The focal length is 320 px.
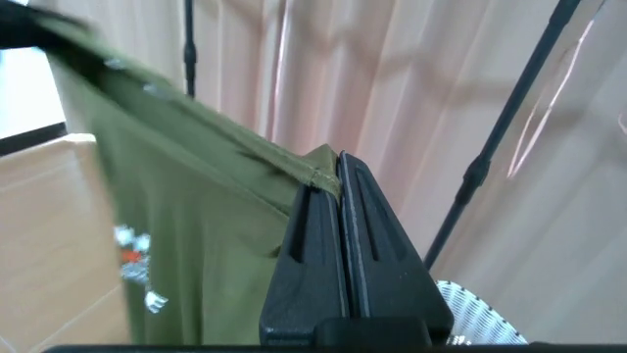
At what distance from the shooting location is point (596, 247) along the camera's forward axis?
0.855 metres

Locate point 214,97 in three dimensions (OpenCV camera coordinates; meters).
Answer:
(-0.324, -0.264, 1.052)

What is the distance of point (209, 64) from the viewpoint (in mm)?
999

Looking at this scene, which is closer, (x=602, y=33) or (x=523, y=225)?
(x=602, y=33)

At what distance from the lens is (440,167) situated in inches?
34.78

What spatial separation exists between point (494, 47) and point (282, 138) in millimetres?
614

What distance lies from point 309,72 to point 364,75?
0.543 feet

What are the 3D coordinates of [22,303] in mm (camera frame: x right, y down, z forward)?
(-939, 413, 1010)

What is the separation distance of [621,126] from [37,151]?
2.242 metres

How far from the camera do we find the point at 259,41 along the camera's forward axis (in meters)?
0.901

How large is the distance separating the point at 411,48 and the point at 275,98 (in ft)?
1.342

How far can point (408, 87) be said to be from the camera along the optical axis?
2.660ft

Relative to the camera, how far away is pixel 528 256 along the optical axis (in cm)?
94.6

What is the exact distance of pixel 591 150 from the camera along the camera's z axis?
28.90 inches

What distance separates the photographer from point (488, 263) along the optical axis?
3.323ft

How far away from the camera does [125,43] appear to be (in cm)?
107.4

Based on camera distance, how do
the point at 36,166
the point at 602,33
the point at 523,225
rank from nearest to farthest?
the point at 602,33 < the point at 523,225 < the point at 36,166

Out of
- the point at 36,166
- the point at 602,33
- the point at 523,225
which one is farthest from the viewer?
the point at 36,166

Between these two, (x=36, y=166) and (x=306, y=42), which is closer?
(x=306, y=42)

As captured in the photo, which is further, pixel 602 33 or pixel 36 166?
pixel 36 166

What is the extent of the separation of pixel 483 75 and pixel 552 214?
1.456ft

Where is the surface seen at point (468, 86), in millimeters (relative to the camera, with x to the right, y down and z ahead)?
(376, -214, 747)

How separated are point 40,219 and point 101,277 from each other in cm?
43.2
